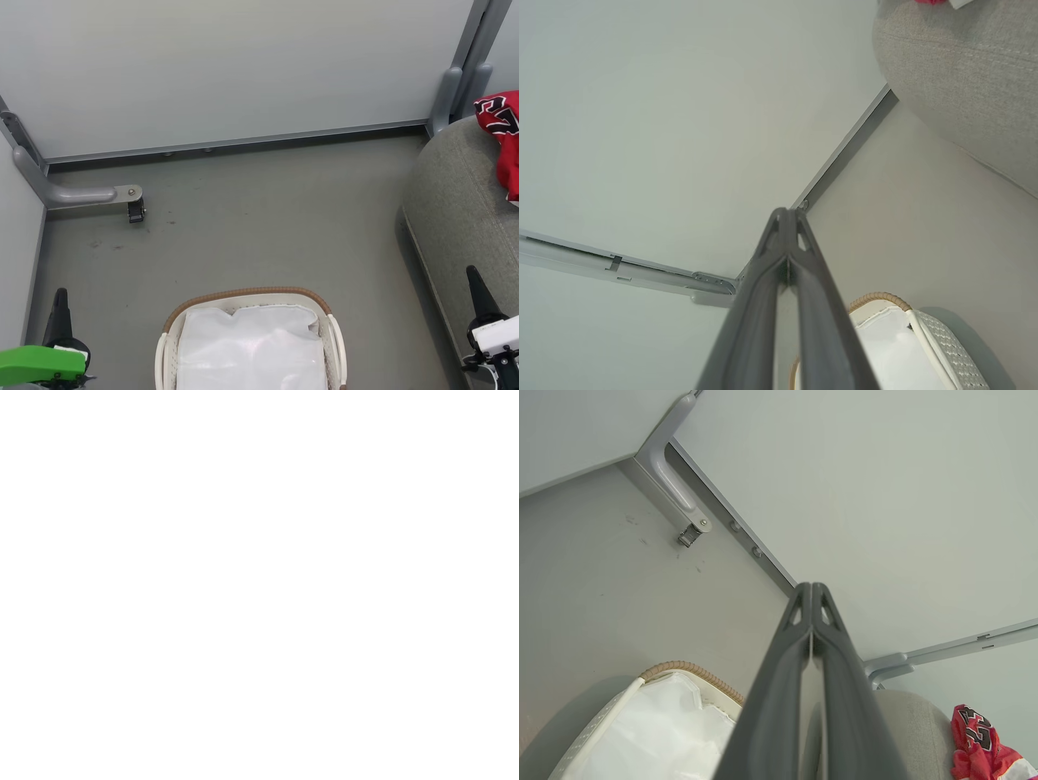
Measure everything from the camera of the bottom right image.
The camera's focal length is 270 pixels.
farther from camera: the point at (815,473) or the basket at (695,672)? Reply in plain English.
Between the point at (815,473) and the basket at (695,672), the greater distance from the camera belongs to the point at (815,473).

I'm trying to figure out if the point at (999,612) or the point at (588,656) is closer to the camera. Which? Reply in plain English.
Comparing the point at (999,612) with the point at (588,656), the nearer to the camera is the point at (588,656).

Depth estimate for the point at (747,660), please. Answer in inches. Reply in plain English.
In camera coordinates, the point at (747,660) has a depth of 26.6in.

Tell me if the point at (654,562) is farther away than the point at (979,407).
Yes.

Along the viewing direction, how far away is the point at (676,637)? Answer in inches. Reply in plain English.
The camera is separated from the point at (676,637) by 22.2in.

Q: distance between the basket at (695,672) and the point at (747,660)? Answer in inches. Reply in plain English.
The vector from the basket at (695,672) to the point at (747,660) has a length of 11.2in.

